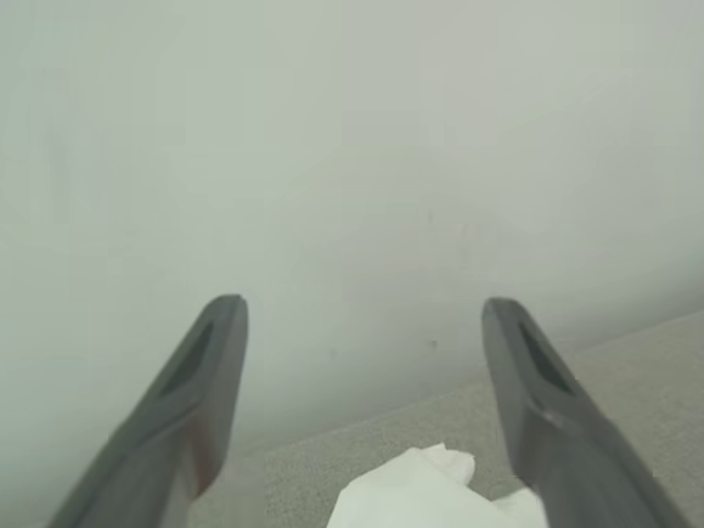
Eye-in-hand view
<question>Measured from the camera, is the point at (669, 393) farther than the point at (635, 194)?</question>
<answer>No.</answer>
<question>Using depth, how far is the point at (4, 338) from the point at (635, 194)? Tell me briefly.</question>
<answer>Around 0.515 m, point to point.</answer>
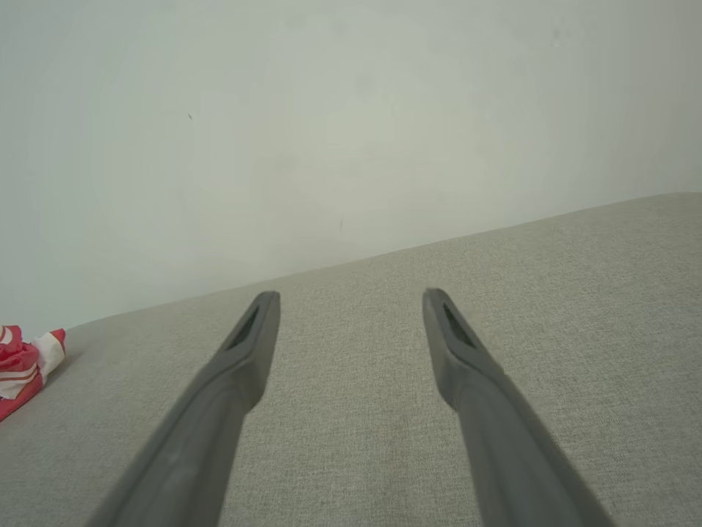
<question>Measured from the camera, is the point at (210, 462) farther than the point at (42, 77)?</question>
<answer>No.</answer>
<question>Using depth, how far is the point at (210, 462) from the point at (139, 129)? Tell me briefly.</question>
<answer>Around 0.732 m, point to point.</answer>
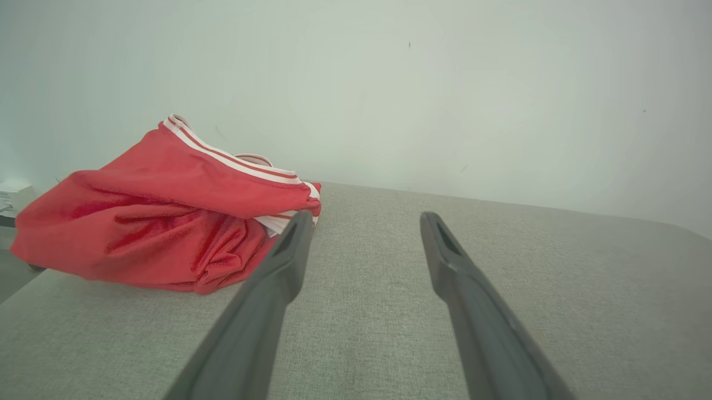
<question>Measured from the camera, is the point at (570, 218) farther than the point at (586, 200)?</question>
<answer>No.</answer>
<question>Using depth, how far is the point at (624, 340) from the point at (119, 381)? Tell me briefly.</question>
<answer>Around 0.433 m, point to point.</answer>
